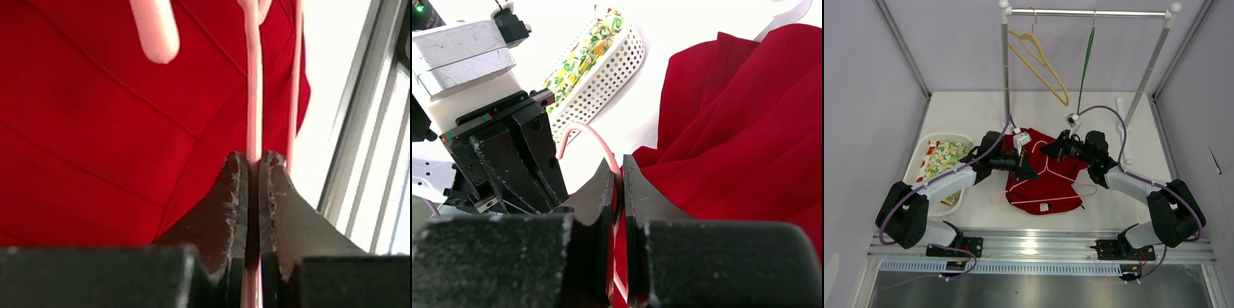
> Align with the skirt at pixel (7, 79): left or right?
left
> how far is the skirt at pixel (7, 79) in front of gripper along the direction its pointing
Measure in centimeters.
7.1
